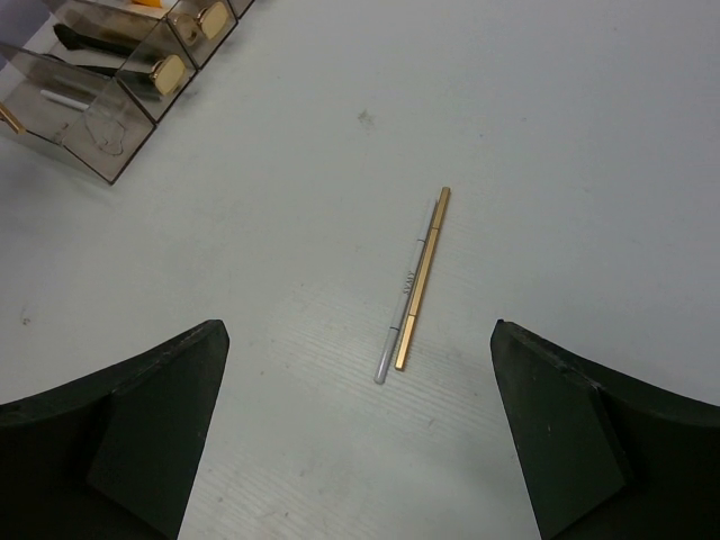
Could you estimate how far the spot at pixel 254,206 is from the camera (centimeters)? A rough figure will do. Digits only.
39

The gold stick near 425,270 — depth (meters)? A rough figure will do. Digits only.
0.33

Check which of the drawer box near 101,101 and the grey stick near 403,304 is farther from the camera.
drawer box

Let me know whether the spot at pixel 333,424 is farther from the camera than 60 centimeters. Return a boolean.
false

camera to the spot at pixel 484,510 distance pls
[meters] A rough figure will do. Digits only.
0.27

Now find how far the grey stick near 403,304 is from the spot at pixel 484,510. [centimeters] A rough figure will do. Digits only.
14

